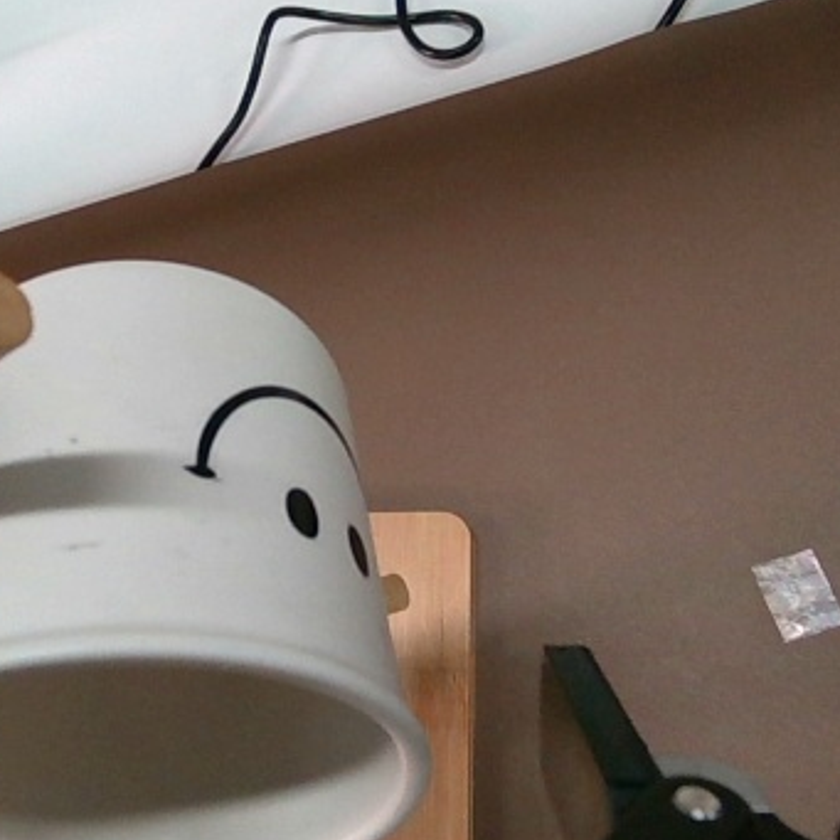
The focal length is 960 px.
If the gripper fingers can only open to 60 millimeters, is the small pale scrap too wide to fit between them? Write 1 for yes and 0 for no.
0
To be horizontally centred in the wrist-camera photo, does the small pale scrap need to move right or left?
left
